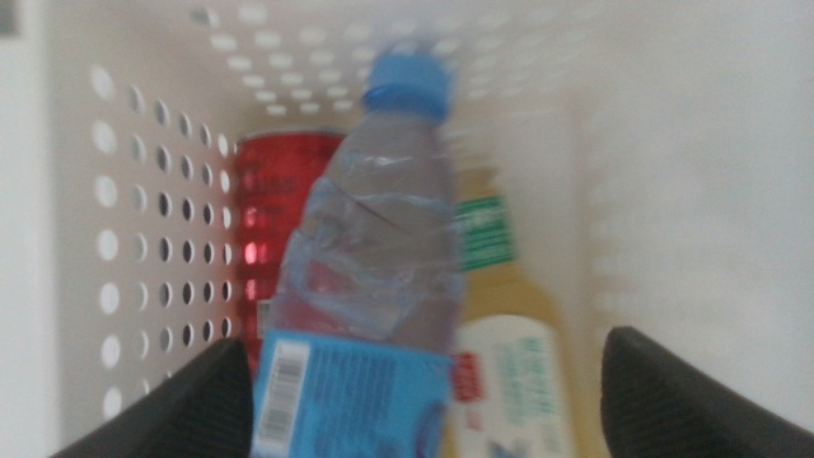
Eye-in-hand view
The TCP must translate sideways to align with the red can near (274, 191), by 65 millimeters to the left.
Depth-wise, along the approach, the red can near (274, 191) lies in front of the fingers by 152 millimeters.
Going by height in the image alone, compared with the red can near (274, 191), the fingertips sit lower.
